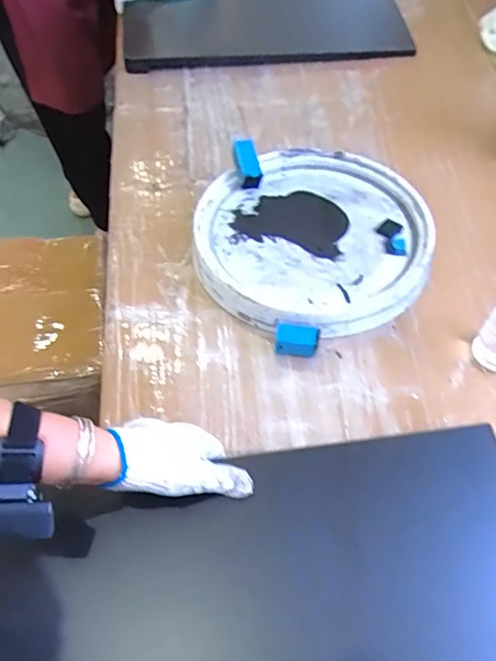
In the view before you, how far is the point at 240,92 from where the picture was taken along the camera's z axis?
3.059 feet

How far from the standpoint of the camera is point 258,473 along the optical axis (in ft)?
1.55

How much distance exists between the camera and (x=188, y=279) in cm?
67.7

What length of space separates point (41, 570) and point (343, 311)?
42.0cm

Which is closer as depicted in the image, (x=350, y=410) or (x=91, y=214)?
(x=350, y=410)

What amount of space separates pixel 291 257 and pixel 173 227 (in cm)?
17.6

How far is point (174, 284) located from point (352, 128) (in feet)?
1.37

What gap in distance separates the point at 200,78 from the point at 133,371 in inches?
22.80

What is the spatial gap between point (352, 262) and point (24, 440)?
0.45 meters

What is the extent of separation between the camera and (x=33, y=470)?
36.7 centimetres

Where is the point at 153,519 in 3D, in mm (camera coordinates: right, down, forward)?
(-89, 178, 456)

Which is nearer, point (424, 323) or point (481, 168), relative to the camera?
point (424, 323)

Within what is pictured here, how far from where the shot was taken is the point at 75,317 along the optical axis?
2.756ft

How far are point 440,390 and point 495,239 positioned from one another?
0.30 m

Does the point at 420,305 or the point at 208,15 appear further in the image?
the point at 208,15

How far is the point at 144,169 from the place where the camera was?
2.628 ft

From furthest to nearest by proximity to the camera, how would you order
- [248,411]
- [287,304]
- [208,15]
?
[208,15] > [287,304] > [248,411]

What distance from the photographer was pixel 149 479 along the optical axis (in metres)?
0.41

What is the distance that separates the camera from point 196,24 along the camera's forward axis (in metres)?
1.10

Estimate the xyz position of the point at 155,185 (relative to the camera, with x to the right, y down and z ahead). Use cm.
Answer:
(-13.5, -19.9, 79.6)

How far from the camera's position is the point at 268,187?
0.75m

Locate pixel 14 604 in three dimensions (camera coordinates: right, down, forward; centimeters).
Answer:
(-20.3, 23.7, 40.6)

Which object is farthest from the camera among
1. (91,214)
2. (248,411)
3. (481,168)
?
(91,214)
